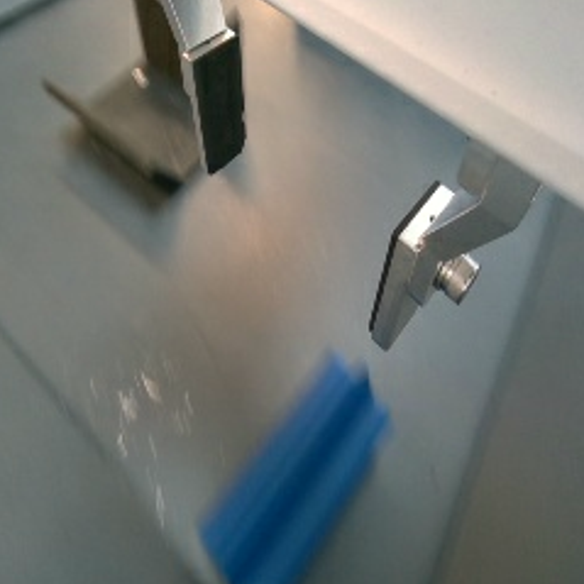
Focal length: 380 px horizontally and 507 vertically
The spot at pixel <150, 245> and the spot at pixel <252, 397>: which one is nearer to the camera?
the spot at pixel <252, 397>
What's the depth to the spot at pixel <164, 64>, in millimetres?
about 352 mm
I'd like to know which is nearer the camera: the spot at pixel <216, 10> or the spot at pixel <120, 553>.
the spot at pixel <216, 10>
